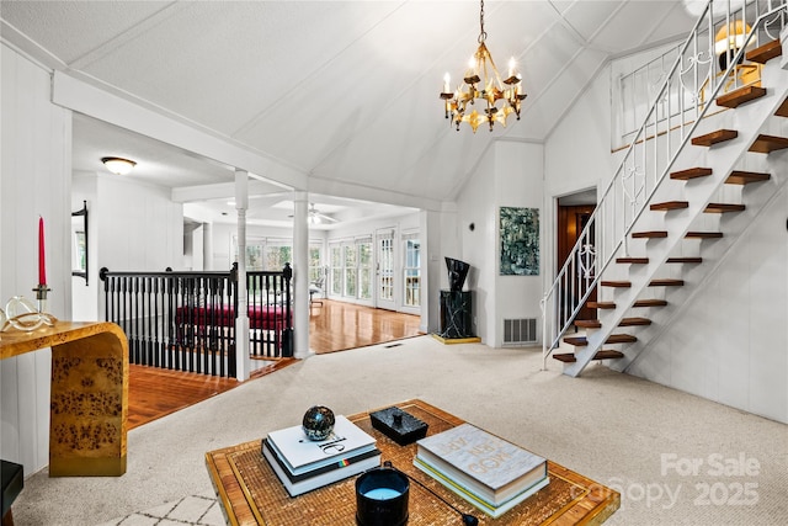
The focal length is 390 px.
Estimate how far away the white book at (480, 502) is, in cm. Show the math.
Edge pixels: (413, 465), (549, 484)
Physical size ≈ 37.1 cm
Size in pixels = √((549 - 413)² + (484 - 465)²) = 137 px
Distance = focal length · physical size / size in pixels = 390 · 37.1 / 137 = 105.6 cm
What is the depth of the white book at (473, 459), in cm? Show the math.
Edge pixels: (424, 438), (530, 486)
Physical size ≈ 33.2 cm
Size in pixels = √((530 - 424)² + (486 - 438)²) = 116 px
Distance = focal length · physical size / size in pixels = 390 · 33.2 / 116 = 111.6 cm
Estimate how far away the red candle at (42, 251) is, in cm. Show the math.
Edge pixels: (42, 217), (42, 286)
Physical size ≈ 30.5 cm
Size in pixels = 286 - 217 = 69 px
Distance = focal length · physical size / size in pixels = 390 · 30.5 / 69 = 172.4 cm
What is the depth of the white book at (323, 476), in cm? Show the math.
Edge pixels: (263, 456), (381, 462)
Physical size ≈ 33.8 cm
Size in pixels = √((381 - 263)² + (462 - 456)²) = 118 px
Distance = focal length · physical size / size in pixels = 390 · 33.8 / 118 = 111.7 cm
